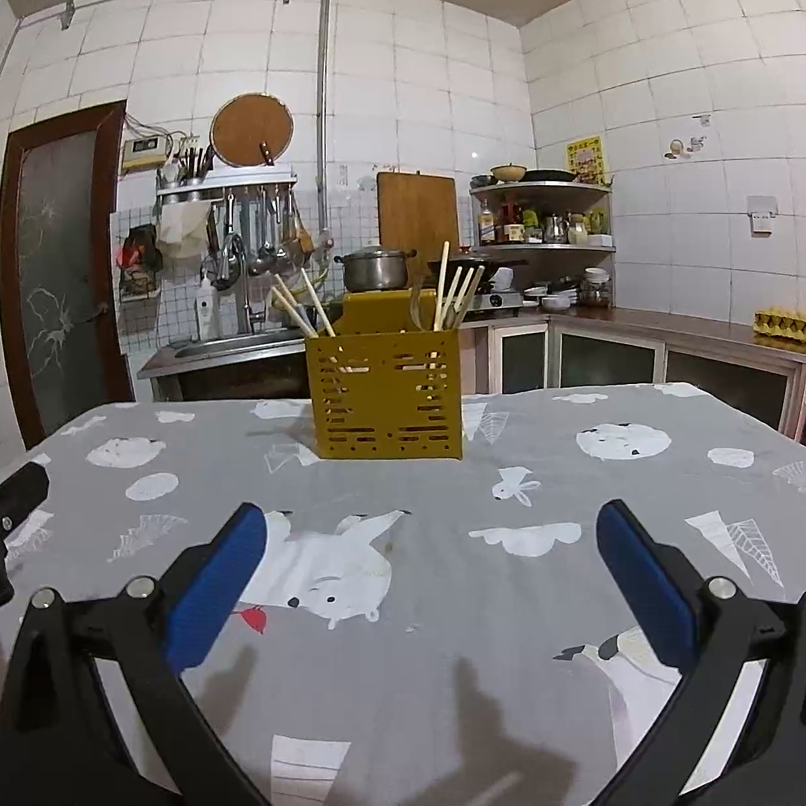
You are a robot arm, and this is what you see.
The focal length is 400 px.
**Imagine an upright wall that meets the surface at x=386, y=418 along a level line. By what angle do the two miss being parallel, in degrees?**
1

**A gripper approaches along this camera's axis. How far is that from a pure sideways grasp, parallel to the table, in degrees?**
18

